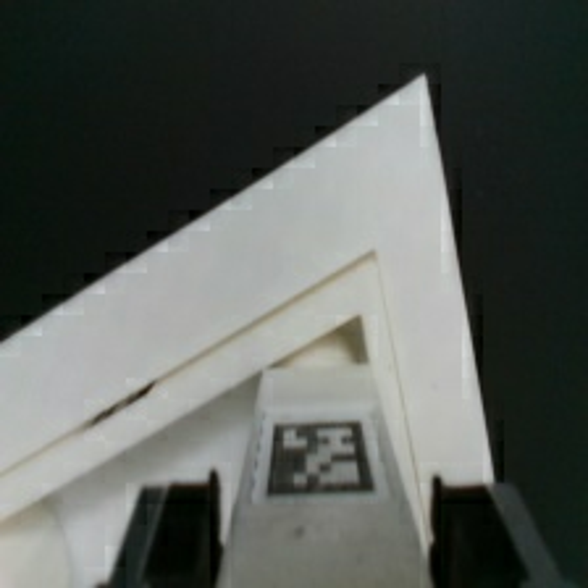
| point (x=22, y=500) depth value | 12.3 centimetres |
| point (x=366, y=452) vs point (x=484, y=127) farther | Point (x=484, y=127) |
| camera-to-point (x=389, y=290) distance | 11.2 centimetres |
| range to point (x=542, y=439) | 14.4 centimetres |
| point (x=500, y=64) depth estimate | 13.3 centimetres |
